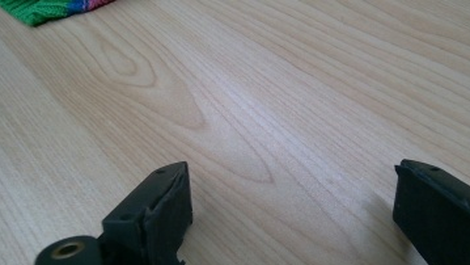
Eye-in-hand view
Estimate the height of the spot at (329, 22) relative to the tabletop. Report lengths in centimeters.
0.0
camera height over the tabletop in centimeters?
10.3
